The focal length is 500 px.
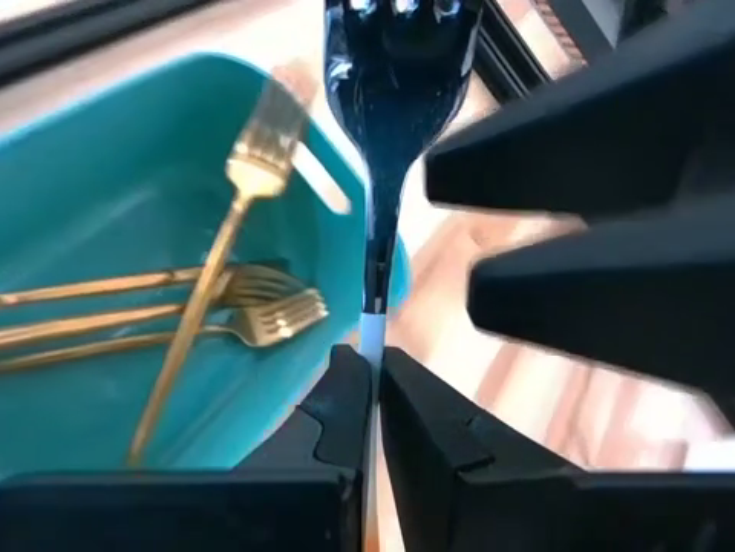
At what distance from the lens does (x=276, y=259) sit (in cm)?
28.4

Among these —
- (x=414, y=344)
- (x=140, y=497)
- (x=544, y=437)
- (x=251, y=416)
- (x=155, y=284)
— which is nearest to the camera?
(x=140, y=497)

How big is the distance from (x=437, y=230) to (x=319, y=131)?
0.542 ft

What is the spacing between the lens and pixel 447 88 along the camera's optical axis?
0.295ft

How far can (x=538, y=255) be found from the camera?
0.238 ft

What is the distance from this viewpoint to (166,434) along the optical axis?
8.99 inches

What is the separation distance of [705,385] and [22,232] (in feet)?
0.785

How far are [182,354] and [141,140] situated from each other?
104 millimetres

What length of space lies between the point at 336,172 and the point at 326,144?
0.015 m

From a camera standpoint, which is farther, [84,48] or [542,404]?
[542,404]

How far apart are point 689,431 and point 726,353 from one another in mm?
539

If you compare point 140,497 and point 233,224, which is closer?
point 140,497

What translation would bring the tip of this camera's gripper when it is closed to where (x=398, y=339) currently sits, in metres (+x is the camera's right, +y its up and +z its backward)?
(0.019, -0.022, -0.223)

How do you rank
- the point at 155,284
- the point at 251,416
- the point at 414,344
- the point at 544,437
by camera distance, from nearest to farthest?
the point at 155,284, the point at 251,416, the point at 414,344, the point at 544,437

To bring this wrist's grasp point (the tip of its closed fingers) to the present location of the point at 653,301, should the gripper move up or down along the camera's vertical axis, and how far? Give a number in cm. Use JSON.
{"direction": "up", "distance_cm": 1.7}

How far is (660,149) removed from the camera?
0.098 m

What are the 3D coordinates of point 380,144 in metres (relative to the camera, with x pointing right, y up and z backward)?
(0.002, 0.024, -0.092)

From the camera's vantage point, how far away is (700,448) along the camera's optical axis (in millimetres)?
496

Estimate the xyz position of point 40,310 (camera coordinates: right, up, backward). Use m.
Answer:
(-0.144, -0.015, -0.206)

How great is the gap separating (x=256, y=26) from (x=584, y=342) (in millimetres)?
339

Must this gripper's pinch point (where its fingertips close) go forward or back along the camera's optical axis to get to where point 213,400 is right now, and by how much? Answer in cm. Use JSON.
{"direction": "forward", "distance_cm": 13.6}

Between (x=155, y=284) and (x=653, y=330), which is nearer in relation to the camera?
(x=653, y=330)

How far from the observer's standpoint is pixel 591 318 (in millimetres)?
73

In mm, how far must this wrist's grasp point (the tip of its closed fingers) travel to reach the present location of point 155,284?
144

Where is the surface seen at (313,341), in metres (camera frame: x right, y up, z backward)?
(-0.031, -0.036, -0.273)

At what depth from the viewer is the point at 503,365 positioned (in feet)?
1.264

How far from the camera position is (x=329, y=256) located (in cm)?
27.8
